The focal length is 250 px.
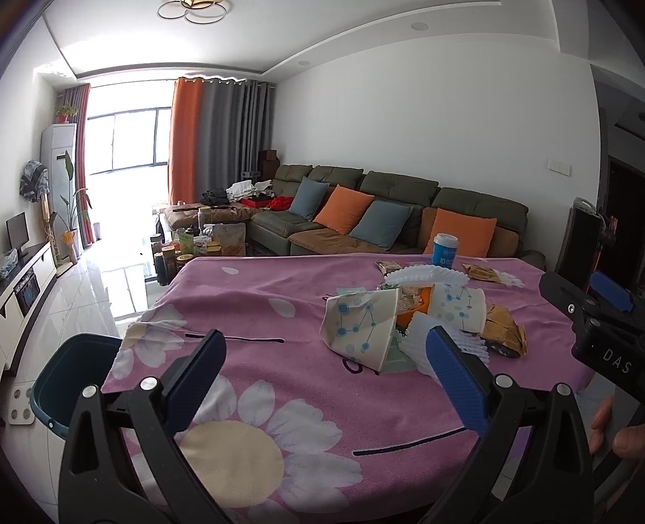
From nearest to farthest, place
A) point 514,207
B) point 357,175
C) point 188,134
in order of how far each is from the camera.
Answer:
point 514,207 → point 357,175 → point 188,134

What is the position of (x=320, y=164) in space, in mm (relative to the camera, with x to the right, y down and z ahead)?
(-57, -1167, 2863)

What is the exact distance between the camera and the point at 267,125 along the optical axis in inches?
141.36

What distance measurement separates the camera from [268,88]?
3336mm

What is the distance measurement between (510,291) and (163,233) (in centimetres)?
174.6

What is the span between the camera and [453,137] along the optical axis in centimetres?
159.5

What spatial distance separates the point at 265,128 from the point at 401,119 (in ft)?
8.373

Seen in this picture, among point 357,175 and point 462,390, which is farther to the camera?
point 357,175

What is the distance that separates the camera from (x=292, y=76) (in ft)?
10.005

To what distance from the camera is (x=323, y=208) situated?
219.5cm

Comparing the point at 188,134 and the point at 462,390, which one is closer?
the point at 462,390

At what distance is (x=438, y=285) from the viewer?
0.904ft

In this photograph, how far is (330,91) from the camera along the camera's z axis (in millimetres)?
2528

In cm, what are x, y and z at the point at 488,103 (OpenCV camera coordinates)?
(123.1, -118.1, 127.8)

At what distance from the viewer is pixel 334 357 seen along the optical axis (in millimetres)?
241

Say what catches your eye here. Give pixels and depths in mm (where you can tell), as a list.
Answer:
- dark teal bin [69,379]
- cluttered low table [202,242]: 1091 mm
- TV bench [24,278]
- pink flowered tablecloth [258,306]: 308 mm

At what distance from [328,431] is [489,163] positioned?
6.347ft

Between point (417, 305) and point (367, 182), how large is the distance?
6.557 feet
